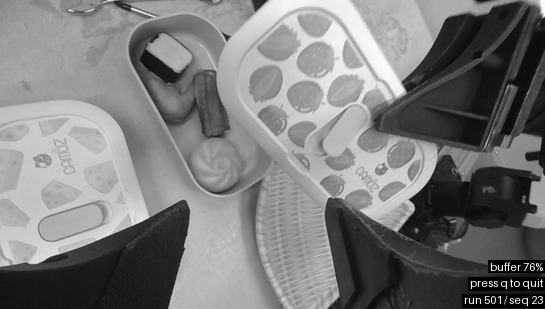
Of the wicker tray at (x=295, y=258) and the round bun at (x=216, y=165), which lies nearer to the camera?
Out of the wicker tray at (x=295, y=258) and the round bun at (x=216, y=165), closest to the camera is the round bun.
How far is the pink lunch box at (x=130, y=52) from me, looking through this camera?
The range from the camera to the pink lunch box at (x=130, y=52) is 256 millimetres.
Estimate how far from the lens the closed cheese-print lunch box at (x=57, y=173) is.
The distance from the camera to the closed cheese-print lunch box at (x=57, y=173) is 207 millimetres.
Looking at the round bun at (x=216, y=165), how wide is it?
The true width of the round bun at (x=216, y=165) is 54 millimetres.
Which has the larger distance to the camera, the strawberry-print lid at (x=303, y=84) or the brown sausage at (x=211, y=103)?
Comparing the strawberry-print lid at (x=303, y=84) with the brown sausage at (x=211, y=103), the object at greater depth is the brown sausage.
